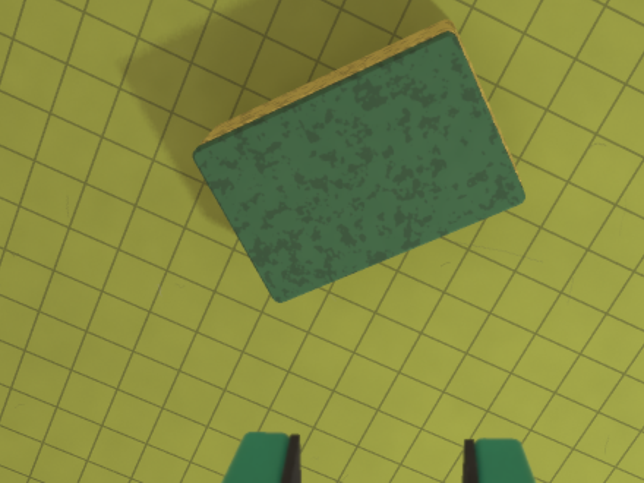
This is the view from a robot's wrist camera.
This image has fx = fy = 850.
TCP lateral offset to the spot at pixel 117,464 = 5 inches to the left
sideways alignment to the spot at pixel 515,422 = 2 inches to the right
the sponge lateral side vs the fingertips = Left
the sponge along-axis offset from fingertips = 6 inches
